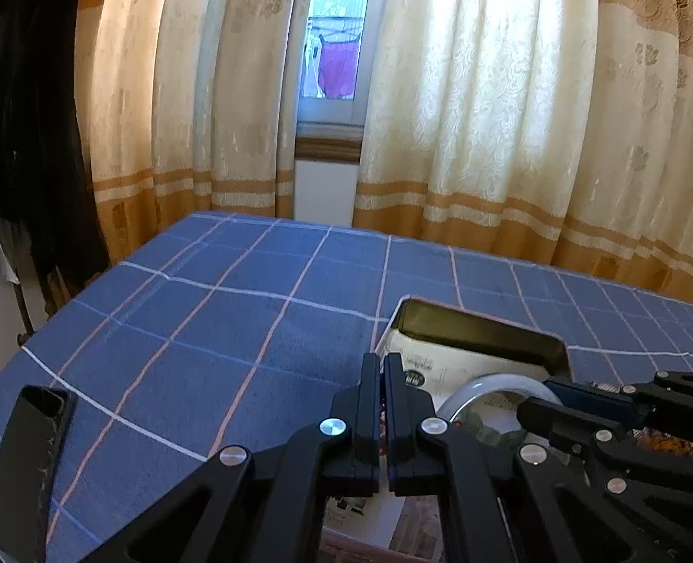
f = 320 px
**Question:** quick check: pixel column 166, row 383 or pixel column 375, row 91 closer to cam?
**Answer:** pixel column 166, row 383

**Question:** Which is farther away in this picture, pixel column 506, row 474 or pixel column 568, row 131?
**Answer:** pixel column 568, row 131

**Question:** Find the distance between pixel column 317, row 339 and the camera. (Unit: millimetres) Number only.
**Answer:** 276

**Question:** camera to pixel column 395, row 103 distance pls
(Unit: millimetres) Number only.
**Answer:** 647

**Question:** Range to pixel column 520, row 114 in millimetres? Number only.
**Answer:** 590

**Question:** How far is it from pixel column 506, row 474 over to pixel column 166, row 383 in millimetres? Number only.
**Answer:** 240

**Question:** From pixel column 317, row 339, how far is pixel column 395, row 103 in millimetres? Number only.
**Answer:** 600

